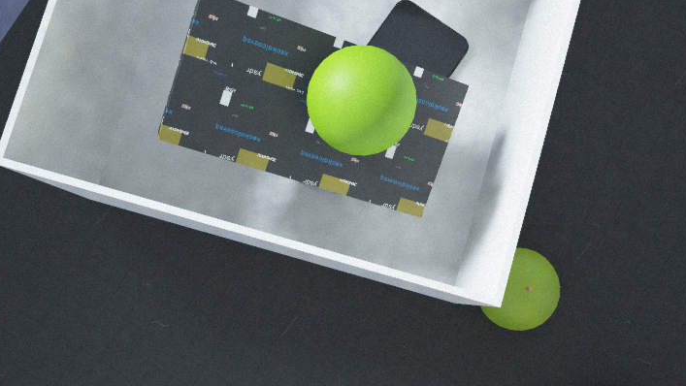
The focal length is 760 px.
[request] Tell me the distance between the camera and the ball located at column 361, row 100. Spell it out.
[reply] Forty-three centimetres
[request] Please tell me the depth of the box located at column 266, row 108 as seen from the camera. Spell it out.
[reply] Forty-nine centimetres
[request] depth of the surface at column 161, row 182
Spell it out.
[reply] Sixty-one centimetres
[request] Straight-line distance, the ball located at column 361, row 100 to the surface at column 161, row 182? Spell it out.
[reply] Twenty-four centimetres
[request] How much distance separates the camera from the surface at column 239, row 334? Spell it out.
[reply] Sixty centimetres
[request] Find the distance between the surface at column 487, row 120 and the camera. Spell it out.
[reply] Sixty-two centimetres
